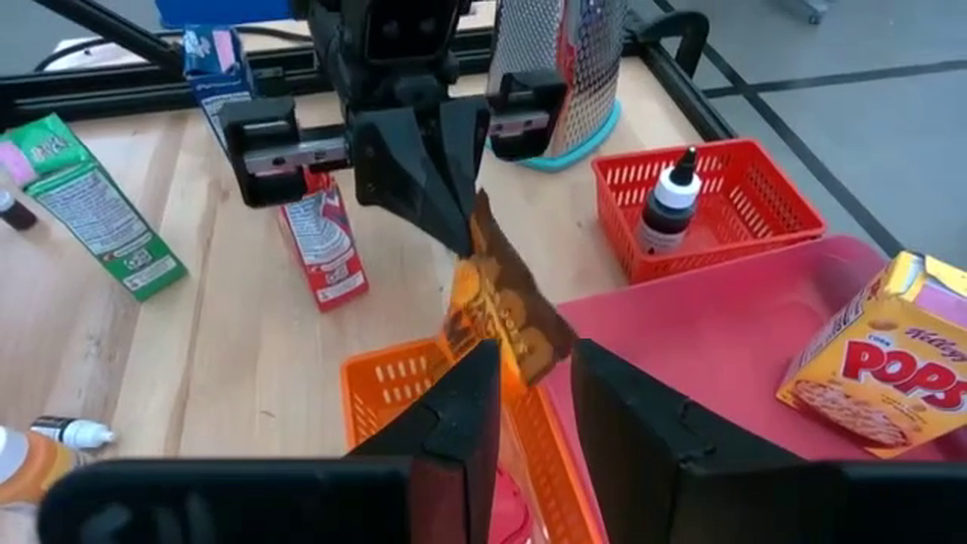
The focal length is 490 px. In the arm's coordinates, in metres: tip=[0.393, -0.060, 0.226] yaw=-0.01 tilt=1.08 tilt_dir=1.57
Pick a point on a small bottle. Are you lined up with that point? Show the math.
Small bottle: pixel (668, 200)
Going straight down, the gripper lands at: (517, 524)
Error right in the picture ≈ 0.110 m
Error up in the picture ≈ 0.199 m
Picture right, in the arm's axes = (cos(yaw), sin(yaw)) = (cos(-0.01), sin(-0.01)) = (1.000, -0.010)
Picture up, in the arm's axes = (-sin(yaw), cos(yaw)) = (0.010, 1.000)
Move = error right × picture right + error up × picture up = 0.110 × (1.000, -0.010) + 0.199 × (0.010, 1.000) = (0.112, 0.198) m
New position = tip + move = (0.393, -0.060) + (0.112, 0.198) = (0.505, 0.138) m
Length of the move = √(0.112² + 0.198²) = 0.227 m
Lined up (within 0.02 m)? 0.227 ≥ 0.02, so no
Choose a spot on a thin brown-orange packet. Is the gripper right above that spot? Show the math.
Thin brown-orange packet: pixel (502, 307)
Going straight down, the gripper lands at: (517, 524)
Error right in the picture ≈ -0.006 m
Error up in the picture ≈ 0.065 m
Picture right, in the arm's axes = (cos(yaw), sin(yaw)) = (cos(-0.01), sin(-0.01)) = (1.000, -0.010)
Picture up, in the arm's axes = (-sin(yaw), cos(yaw)) = (0.010, 1.000)
Move = error right × picture right + error up × picture up = -0.006 × (1.000, -0.010) + 0.065 × (0.010, 1.000) = (-0.005, 0.065) m
New position = tip + move = (0.393, -0.060) + (-0.005, 0.065) = (0.388, 0.005) m
Length of the move = √((-0.005)² + 0.065²) = 0.065 m
Lined up (within 0.02 m)? 0.065 ≥ 0.02, so no
